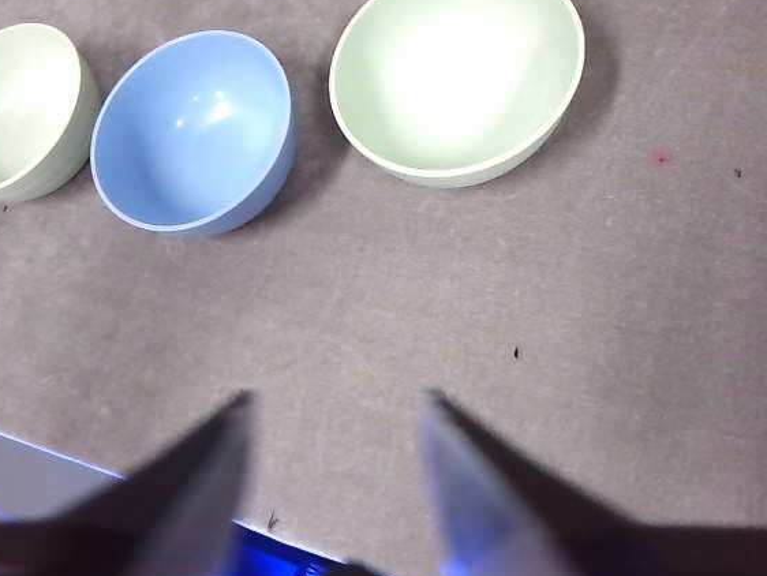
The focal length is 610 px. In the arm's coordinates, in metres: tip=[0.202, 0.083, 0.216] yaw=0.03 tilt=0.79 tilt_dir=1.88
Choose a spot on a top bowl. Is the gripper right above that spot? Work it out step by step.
Top bowl: at (456, 68)
Going straight down, the gripper lands at: (446, 482)
Gap right in the image ≈ 0.022 m
Gap up in the image ≈ 0.252 m
Image right, in the arm's axes = (cos(yaw), sin(yaw)) = (cos(0.03), sin(0.03)) = (1.000, 0.030)
Image up, in the arm's axes = (-sin(yaw), cos(yaw)) = (-0.030, 1.000)
Move = gap right · image right + gap up · image up = 0.022 · (1.000, 0.030) + 0.252 · (-0.030, 1.000) = (0.014, 0.253) m
Target = tip + move = (0.202, 0.083) + (0.014, 0.253) = (0.216, 0.336) m
Length of the move = √(0.014² + 0.253²) = 0.253 m
Lined up (within 0.02 m)? 0.253 ≥ 0.02, so no
